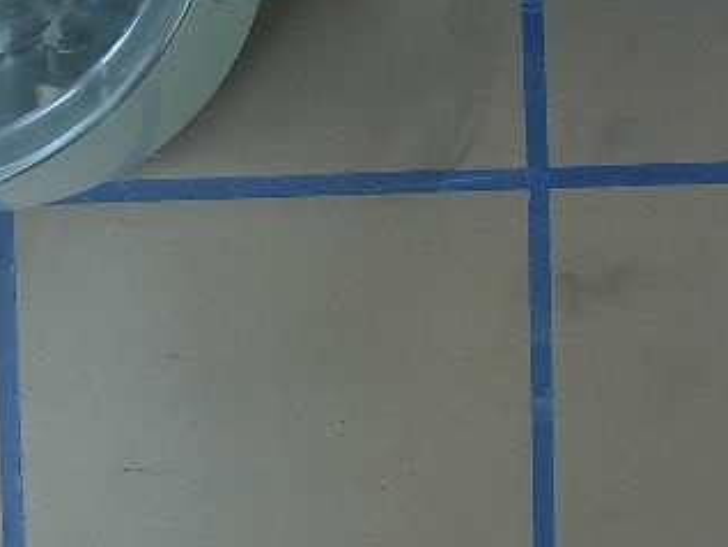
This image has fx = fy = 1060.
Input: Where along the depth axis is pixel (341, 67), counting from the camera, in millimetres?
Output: 473 mm
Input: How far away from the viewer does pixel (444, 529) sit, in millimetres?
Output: 496 mm
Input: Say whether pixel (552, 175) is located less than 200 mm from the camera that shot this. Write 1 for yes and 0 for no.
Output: 0
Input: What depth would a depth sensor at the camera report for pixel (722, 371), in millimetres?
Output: 485 mm
